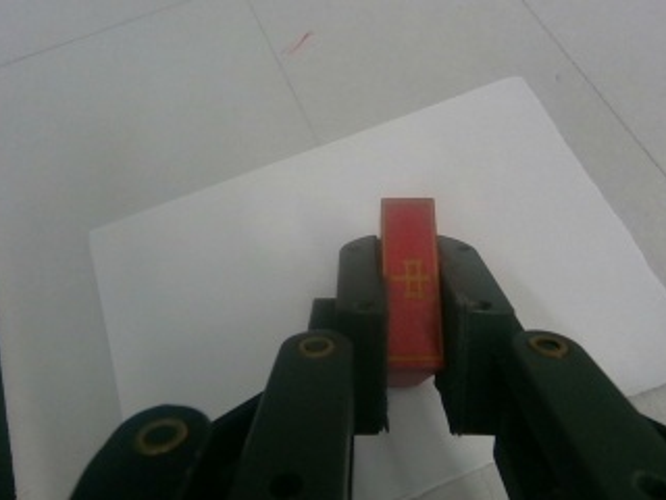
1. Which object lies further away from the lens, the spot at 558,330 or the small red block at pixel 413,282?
the spot at 558,330
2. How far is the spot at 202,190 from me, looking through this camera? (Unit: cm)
~14.5 centimetres
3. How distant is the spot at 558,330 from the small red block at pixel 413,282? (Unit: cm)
~5.3 centimetres
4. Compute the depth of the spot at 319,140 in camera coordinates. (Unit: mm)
~148 millimetres
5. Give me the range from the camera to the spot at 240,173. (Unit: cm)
~14.6 centimetres
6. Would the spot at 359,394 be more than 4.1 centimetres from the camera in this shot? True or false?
true
